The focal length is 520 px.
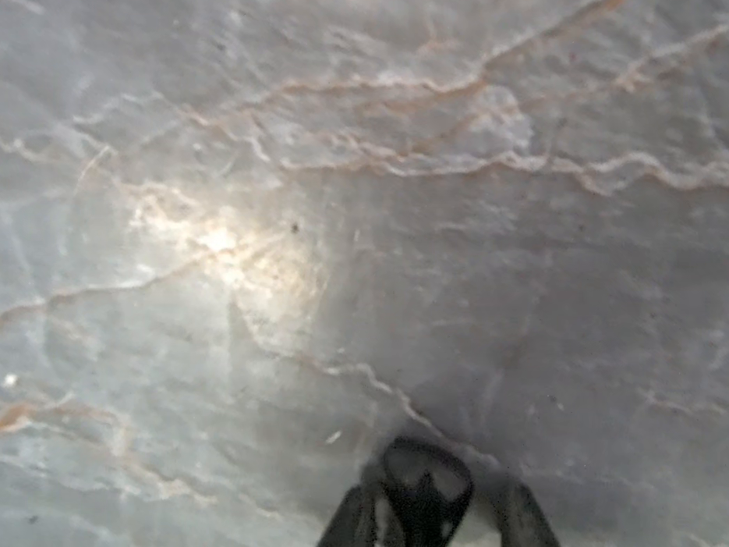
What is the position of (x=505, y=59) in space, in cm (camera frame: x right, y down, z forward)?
(2.0, -2.8, 7.0)

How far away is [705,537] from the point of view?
0.093 meters

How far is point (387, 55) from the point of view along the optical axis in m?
0.072

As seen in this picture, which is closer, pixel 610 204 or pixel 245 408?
pixel 610 204

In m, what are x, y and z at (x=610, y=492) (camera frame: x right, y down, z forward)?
(0.044, 0.036, 0.093)

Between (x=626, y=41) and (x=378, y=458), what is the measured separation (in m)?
0.076

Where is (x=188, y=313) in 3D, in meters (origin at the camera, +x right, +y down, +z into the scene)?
(-0.028, 0.006, 0.094)

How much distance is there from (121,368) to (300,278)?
37 mm

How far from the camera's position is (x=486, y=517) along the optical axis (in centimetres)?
9.9

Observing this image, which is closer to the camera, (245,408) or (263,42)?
(263,42)

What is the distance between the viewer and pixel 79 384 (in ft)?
0.336

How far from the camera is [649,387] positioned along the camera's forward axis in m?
0.084

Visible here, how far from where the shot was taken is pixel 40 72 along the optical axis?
0.082 meters

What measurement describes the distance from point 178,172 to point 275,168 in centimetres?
1.5

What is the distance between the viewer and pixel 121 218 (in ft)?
0.292

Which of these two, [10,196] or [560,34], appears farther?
[10,196]

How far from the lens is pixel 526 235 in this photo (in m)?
0.078

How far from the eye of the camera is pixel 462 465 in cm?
9.6

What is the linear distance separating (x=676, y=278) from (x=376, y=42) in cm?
5.7

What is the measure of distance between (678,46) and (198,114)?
0.229 ft

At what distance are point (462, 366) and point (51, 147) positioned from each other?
0.237 feet
